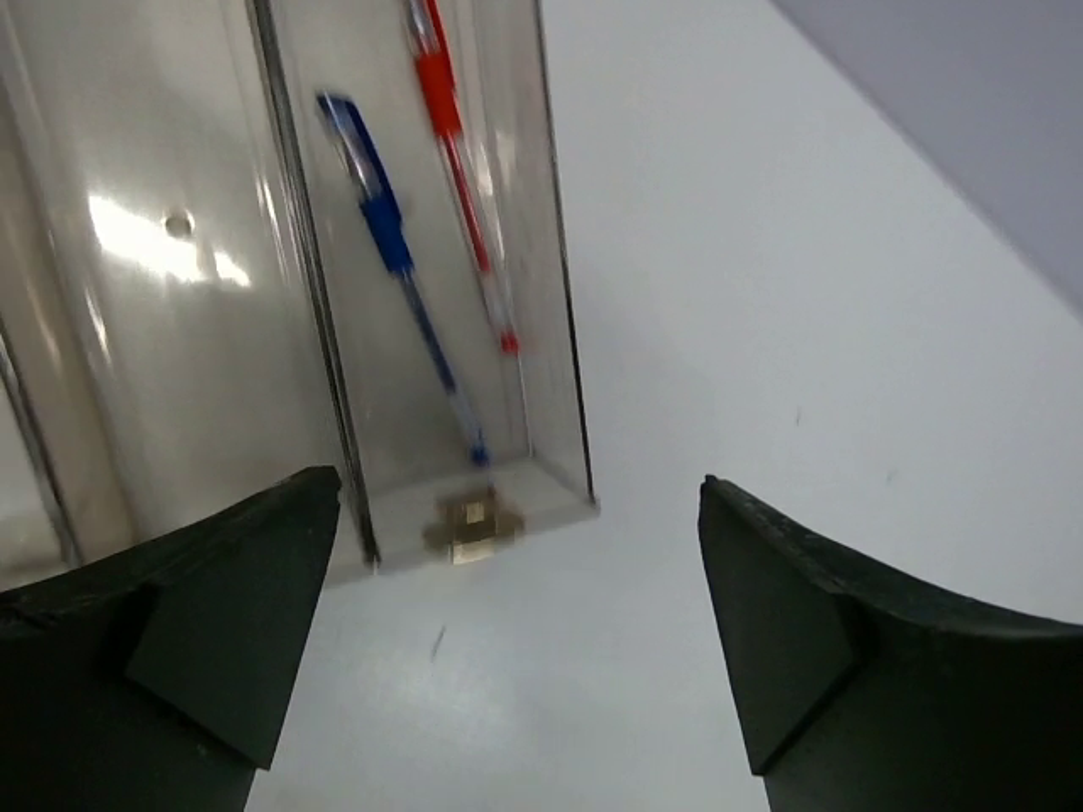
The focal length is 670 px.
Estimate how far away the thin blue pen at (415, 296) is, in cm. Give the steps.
Actual span ≈ 15.0 cm
Edges: (334, 95), (483, 465)
Apparent span = √((483 - 334)² + (465 - 95)²) = 399 px
Depth = focal length × actual span / apparent span = 670 × 15.0 / 399 = 25.2 cm
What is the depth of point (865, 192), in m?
0.324
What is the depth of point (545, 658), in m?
0.318
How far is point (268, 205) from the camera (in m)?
0.231
